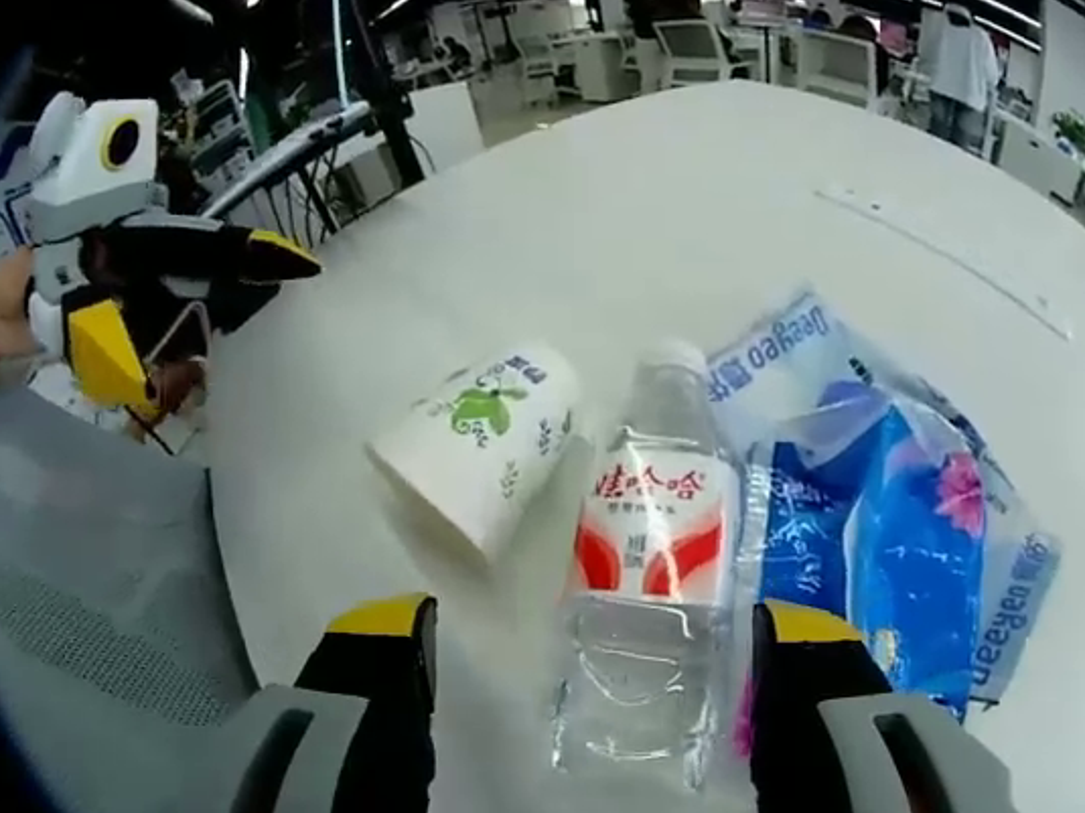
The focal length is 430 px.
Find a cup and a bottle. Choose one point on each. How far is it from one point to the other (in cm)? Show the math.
Cup: pixel (473, 451), depth ≈ 14.3 cm
Bottle: pixel (647, 597), depth ≈ 10.7 cm
Gap across the image ≈ 6.7 cm
Depth gap = 14.3 - 10.7 = 3.6 cm
Straight-line distance = √(gap across the image² + depth gap²) = √(6.7² + 3.6²) = 7.6 cm
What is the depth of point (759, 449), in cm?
16.4
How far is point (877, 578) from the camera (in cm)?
10.8
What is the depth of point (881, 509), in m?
0.120
